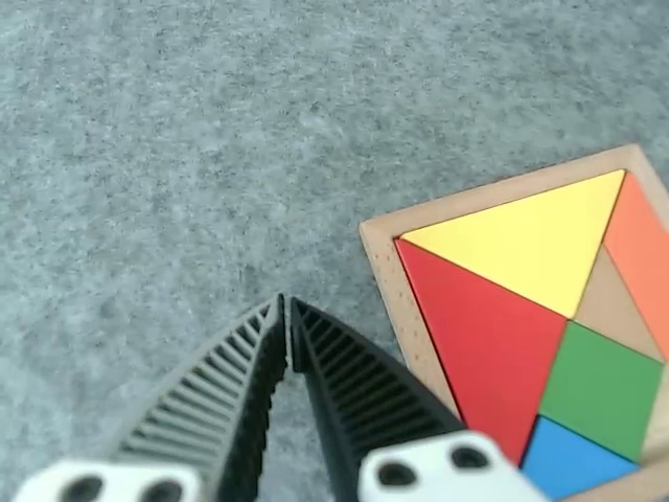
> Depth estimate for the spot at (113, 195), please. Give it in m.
0.182
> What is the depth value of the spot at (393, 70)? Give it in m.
0.205
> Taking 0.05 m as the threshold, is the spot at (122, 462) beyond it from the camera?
Yes
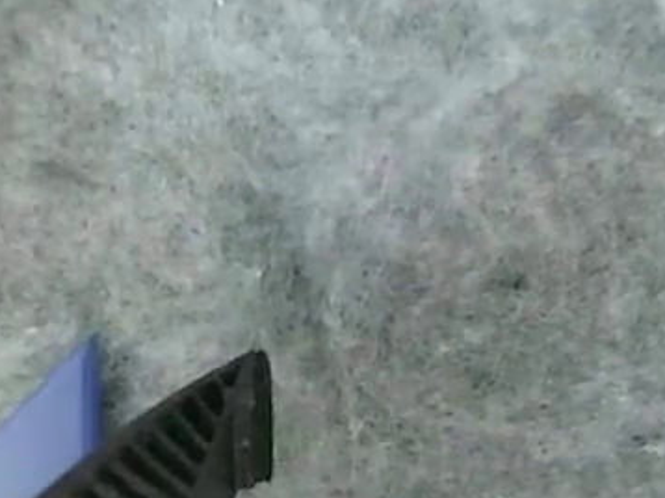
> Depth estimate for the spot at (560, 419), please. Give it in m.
0.142
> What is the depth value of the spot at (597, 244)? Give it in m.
0.142
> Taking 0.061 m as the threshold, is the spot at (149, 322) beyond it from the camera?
Yes
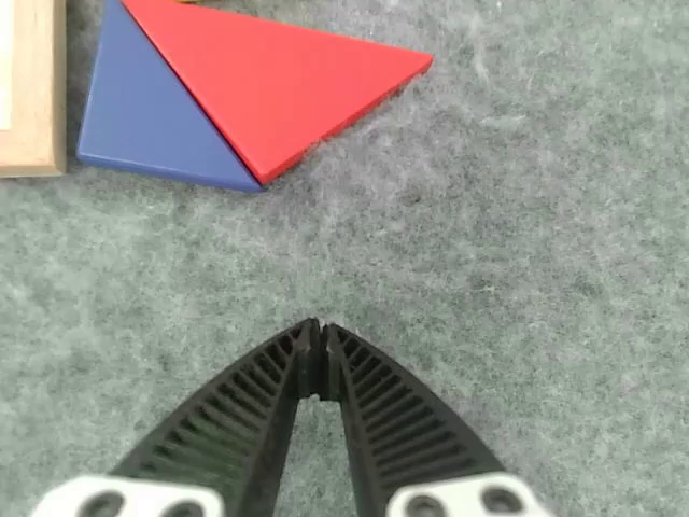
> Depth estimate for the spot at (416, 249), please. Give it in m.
0.153
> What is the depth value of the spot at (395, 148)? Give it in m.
0.156
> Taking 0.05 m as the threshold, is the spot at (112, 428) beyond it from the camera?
Yes
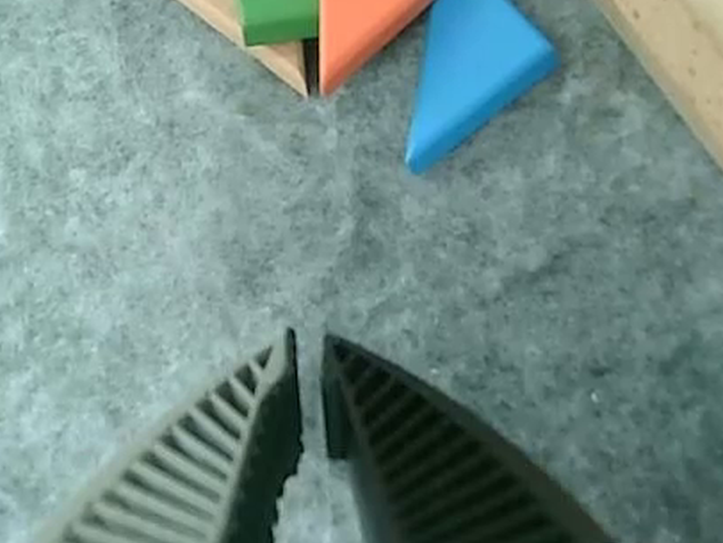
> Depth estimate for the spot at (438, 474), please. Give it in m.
0.097
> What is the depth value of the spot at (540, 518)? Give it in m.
0.089
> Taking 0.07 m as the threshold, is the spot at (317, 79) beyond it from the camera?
Yes
